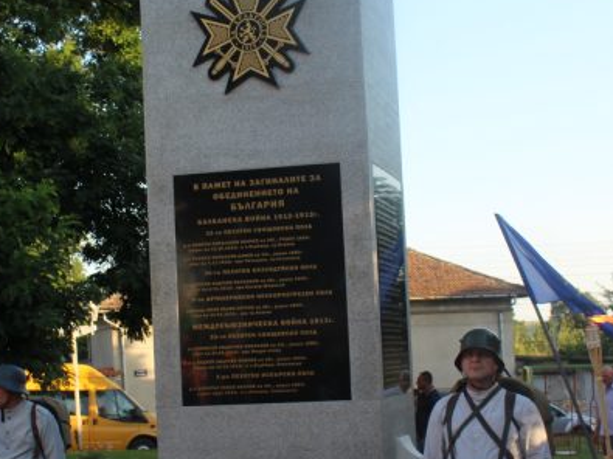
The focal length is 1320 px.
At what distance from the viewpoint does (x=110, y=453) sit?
34.6 metres

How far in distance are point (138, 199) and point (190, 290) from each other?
1048 centimetres

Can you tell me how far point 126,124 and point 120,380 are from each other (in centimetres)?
4053

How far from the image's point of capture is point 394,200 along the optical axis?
9.25 metres

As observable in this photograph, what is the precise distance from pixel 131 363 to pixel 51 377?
139ft

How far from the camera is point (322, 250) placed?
843 centimetres

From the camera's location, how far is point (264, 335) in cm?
848

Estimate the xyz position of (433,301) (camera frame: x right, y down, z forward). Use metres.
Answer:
(5.21, 2.96, 54.13)

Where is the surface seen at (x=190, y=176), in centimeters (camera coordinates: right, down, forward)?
(-77, -35, 873)

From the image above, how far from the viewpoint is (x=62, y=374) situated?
17758mm

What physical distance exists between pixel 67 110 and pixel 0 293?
3.04m

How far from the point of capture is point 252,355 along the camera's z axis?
27.9 feet

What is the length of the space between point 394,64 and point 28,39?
10.4 m

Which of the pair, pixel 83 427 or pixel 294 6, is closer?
pixel 294 6

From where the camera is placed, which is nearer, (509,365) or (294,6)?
(294,6)

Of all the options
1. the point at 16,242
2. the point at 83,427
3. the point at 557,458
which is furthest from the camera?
the point at 83,427

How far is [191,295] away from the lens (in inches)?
338

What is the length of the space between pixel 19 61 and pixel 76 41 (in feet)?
16.8

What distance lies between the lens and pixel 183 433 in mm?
8582

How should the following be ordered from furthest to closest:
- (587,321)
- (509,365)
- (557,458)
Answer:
(509,365)
(557,458)
(587,321)

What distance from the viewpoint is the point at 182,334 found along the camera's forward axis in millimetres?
8581

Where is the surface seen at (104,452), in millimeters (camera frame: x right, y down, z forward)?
(-5515, 6085, 35778)

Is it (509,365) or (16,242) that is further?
(509,365)
